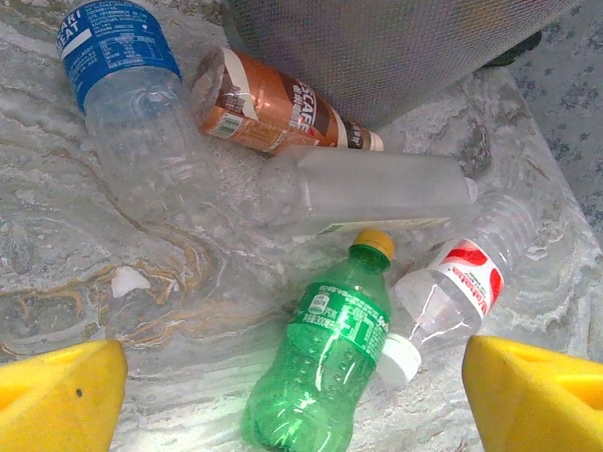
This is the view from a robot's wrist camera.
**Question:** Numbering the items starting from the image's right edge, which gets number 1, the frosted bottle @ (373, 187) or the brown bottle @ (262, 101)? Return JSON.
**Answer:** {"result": "the frosted bottle"}

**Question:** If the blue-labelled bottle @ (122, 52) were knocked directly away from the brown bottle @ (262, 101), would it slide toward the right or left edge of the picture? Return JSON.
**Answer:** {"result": "left"}

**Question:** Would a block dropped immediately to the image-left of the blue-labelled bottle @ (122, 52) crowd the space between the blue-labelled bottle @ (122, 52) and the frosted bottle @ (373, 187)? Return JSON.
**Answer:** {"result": "no"}

